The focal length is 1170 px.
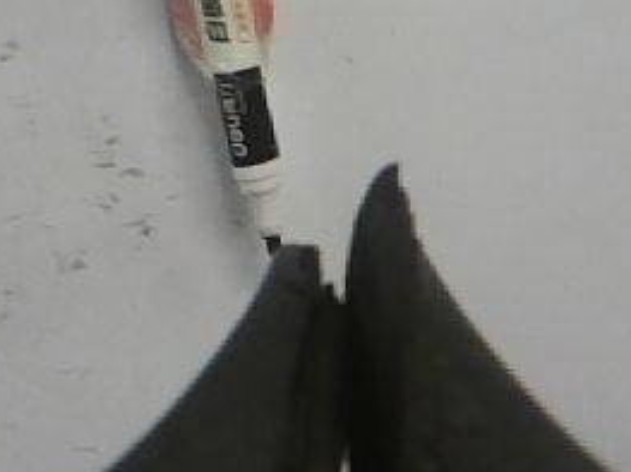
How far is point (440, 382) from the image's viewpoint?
9.2cm

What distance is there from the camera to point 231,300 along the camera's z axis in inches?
14.65

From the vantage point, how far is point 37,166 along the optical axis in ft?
1.172

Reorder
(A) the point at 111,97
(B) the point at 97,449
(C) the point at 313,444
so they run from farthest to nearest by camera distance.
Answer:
1. (B) the point at 97,449
2. (A) the point at 111,97
3. (C) the point at 313,444

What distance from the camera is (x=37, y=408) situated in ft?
1.231

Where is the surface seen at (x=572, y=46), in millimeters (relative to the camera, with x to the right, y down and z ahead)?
(80, -58, 359)

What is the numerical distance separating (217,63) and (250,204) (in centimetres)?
4.4

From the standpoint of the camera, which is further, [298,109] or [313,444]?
[298,109]

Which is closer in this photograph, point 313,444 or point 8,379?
point 313,444

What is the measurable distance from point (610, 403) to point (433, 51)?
0.421 feet

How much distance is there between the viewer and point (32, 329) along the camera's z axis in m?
0.369

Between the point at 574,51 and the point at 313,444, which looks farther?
the point at 574,51

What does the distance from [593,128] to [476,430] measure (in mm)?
295

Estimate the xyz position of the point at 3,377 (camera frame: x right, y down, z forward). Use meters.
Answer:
(-0.094, 0.042, 0.372)

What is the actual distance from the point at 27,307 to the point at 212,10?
0.363 ft

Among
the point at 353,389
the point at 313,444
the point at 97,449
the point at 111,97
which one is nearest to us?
the point at 313,444

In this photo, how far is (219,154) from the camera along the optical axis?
0.361 m

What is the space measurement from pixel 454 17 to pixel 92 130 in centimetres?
11.5

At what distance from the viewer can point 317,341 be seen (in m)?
0.109

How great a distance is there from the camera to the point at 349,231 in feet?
1.213

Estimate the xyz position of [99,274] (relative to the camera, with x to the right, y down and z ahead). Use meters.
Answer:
(-0.066, 0.011, 0.367)

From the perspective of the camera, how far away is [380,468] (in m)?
0.100
